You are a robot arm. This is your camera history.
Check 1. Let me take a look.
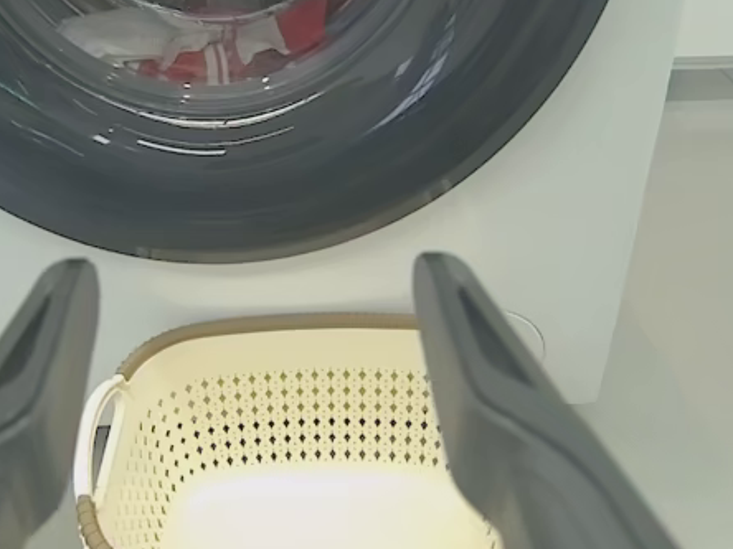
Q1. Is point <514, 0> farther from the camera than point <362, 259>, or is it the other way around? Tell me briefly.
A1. point <362, 259>

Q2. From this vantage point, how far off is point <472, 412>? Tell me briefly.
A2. Its depth is about 8.7 cm.

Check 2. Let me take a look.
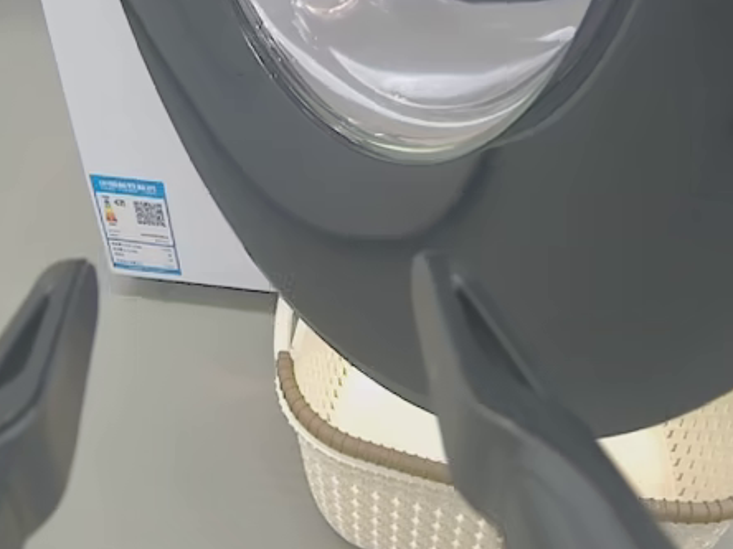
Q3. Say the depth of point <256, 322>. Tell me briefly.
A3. The camera is 70.1 cm from point <256, 322>.

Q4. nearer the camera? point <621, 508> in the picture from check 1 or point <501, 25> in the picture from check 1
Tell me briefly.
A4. Pretty sure it's point <621, 508> in the picture from check 1.

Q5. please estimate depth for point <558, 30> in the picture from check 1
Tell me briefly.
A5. Maybe 45.0 cm.

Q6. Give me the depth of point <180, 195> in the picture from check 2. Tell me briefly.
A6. 62.1 cm.

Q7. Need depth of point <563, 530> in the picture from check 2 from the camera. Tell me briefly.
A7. The depth is 7.7 cm.

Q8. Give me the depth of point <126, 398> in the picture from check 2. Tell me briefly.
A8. Its depth is about 63.7 cm.

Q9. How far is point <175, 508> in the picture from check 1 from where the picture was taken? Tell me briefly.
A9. The camera is 60.8 cm from point <175, 508> in the picture from check 1.

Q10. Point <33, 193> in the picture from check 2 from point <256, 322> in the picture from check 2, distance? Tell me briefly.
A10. ~30.9 cm

